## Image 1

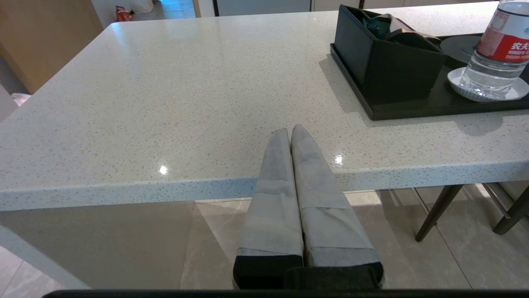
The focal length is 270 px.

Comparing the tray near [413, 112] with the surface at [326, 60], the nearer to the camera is the tray near [413, 112].
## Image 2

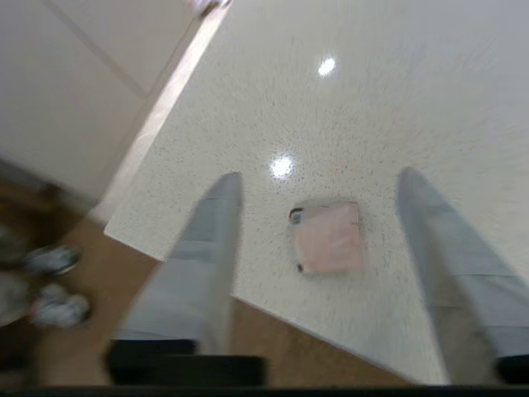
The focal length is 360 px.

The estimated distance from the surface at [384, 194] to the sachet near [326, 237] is 0.08 m.
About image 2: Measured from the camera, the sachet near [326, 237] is 0.41 m away.
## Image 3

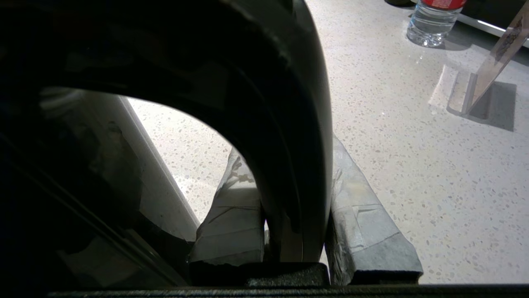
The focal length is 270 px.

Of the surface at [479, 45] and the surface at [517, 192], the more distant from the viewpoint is the surface at [479, 45].
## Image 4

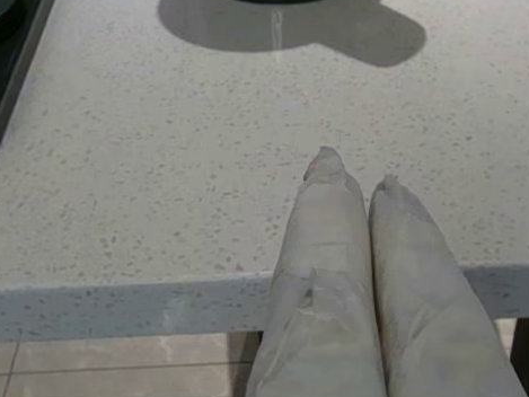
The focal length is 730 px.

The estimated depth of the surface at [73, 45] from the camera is 0.49 m.
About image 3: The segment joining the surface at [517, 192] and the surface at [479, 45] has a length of 0.29 m.
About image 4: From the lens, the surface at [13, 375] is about 1.30 m away.
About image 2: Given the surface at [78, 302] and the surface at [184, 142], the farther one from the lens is the surface at [78, 302].
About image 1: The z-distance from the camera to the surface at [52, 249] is 0.45 m.
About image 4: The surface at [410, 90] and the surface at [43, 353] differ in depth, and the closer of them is the surface at [410, 90].
